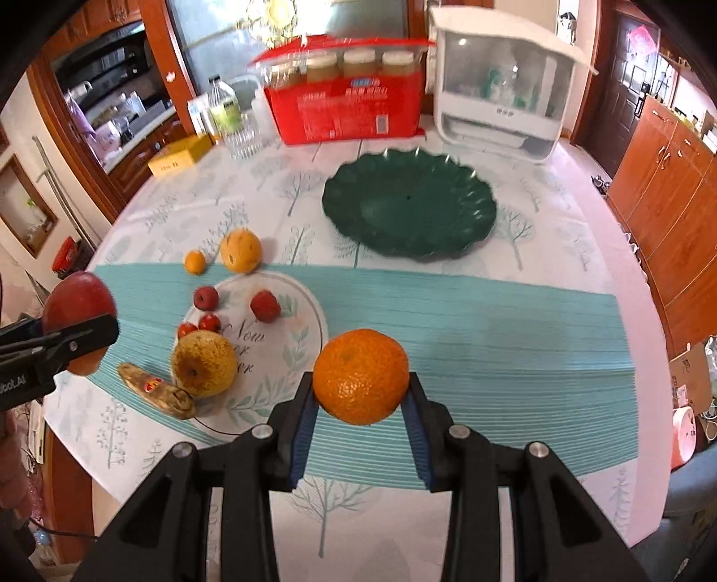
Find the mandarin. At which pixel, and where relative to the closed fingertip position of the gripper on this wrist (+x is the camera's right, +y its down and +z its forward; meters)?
[361, 376], offset (0.000, -0.012, -0.032)

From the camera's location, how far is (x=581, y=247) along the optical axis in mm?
304

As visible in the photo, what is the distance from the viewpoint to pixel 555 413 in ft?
0.685

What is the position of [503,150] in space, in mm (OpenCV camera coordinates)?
(283, -310, 419)

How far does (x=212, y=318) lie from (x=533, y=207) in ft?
1.560

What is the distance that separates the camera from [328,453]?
219 mm

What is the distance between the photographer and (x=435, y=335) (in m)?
0.265

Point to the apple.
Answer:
(81, 309)

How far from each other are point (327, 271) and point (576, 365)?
12.19 inches

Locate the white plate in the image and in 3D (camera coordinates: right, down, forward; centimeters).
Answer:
(296, 323), at (-6.7, 1.6, 28.6)

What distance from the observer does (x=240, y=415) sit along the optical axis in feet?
0.786

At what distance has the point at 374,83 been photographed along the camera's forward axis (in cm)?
34.9

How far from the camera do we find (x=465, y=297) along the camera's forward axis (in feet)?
0.928

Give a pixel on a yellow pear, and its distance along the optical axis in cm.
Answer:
[204, 364], 21.8 cm

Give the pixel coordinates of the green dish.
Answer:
[410, 211]

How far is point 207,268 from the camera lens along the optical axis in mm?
339

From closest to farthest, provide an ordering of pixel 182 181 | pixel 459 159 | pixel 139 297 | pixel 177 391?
pixel 177 391, pixel 139 297, pixel 459 159, pixel 182 181

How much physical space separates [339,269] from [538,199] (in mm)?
348

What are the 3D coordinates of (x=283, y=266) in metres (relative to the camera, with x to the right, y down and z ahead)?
(-0.093, -0.051, 0.325)

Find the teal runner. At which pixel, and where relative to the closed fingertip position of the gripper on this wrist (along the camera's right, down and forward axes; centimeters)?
[493,340], offset (13.6, -0.3, 12.6)

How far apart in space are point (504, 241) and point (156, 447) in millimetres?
501

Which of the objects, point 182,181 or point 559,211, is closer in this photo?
point 559,211

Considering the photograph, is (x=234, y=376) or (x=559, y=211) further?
(x=559, y=211)
